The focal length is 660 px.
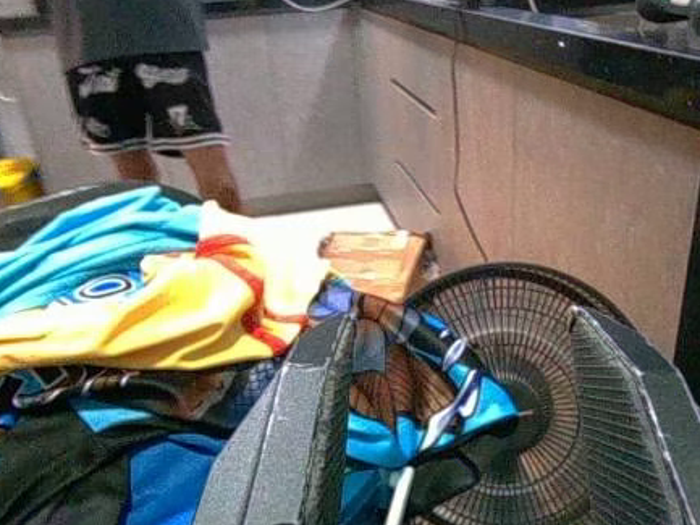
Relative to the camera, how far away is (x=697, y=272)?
50.7cm

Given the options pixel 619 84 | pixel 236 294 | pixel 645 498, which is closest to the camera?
pixel 645 498

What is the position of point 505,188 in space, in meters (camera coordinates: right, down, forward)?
(0.241, -0.115, 1.014)

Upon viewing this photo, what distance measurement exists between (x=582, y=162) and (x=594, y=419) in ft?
2.40

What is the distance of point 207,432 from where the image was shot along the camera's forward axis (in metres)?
0.32

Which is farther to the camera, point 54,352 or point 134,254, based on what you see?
point 134,254

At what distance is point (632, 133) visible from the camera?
65.2 cm

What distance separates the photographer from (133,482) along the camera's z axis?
11.58 inches

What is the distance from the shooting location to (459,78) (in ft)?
3.80

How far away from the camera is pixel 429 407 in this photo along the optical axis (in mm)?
383

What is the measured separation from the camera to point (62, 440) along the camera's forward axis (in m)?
0.30

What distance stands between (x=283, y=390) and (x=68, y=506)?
0.787ft

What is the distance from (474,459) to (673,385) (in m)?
0.32

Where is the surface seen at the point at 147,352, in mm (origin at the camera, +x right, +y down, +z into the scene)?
(-95, 43, 320)

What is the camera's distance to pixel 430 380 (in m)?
0.39

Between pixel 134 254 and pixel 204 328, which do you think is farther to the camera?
pixel 134 254

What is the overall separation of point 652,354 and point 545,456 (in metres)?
0.64
